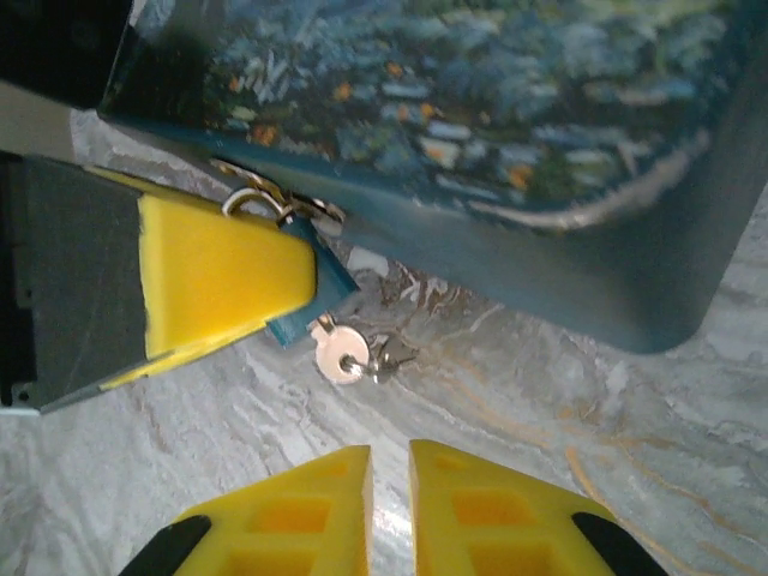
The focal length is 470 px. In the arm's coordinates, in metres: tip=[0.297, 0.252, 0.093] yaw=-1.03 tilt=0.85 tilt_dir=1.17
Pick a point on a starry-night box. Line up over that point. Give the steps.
Starry-night box: at (480, 133)
Going straight down, the gripper lands at: (520, 432)
Gap right in the image ≈ 0.035 m (as if seen from straight overhead; perspective puts the point's pixel left of the landing spot)
Gap up in the image ≈ 0.045 m
Image right, in the arm's axes = (cos(yaw), sin(yaw)) = (cos(-1.03), sin(-1.03)) = (0.515, -0.857)
Image up, in the arm's axes = (-sin(yaw), cos(yaw)) = (0.857, 0.515)
Move = gap right × image right + gap up × image up = 0.035 × (0.515, -0.857) + 0.045 × (0.857, 0.515) = (0.057, -0.007) m
Target = tip + move = (0.297, 0.252) + (0.057, -0.007) = (0.354, 0.245) m
Distance to move = √(0.057² + (-0.007)²) = 0.057 m
Lined up already (within 0.02 m)? 0.057 ≥ 0.02, so no
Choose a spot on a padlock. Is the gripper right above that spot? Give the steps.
Padlock: at (330, 291)
Going straight down, the gripper lands at: (520, 432)
Gap right in the image ≈ -0.019 m
Gap up in the image ≈ 0.038 m
Image right, in the arm's axes = (cos(yaw), sin(yaw)) = (cos(-1.03), sin(-1.03)) = (0.515, -0.857)
Image up, in the arm's axes = (-sin(yaw), cos(yaw)) = (0.857, 0.515)
Move = gap right × image right + gap up × image up = -0.019 × (0.515, -0.857) + 0.038 × (0.857, 0.515) = (0.023, 0.036) m
Target = tip + move = (0.297, 0.252) + (0.023, 0.036) = (0.320, 0.288) m
Distance to move = √(0.023² + 0.036²) = 0.043 m
Lined up (within 0.02 m)? 0.043 ≥ 0.02, so no
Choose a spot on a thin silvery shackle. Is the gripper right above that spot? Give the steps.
Thin silvery shackle: at (258, 198)
Going straight down, the gripper lands at: (520, 432)
Gap right in the image ≈ -0.030 m
Gap up in the image ≈ 0.060 m
Image right, in the arm's axes = (cos(yaw), sin(yaw)) = (cos(-1.03), sin(-1.03)) = (0.515, -0.857)
Image up, in the arm's axes = (-sin(yaw), cos(yaw)) = (0.857, 0.515)
Move = gap right × image right + gap up × image up = -0.030 × (0.515, -0.857) + 0.060 × (0.857, 0.515) = (0.036, 0.057) m
Target = tip + move = (0.297, 0.252) + (0.036, 0.057) = (0.333, 0.309) m
Distance to move = √(0.036² + 0.057²) = 0.067 m
Lined up (within 0.02 m)? 0.067 ≥ 0.02, so no
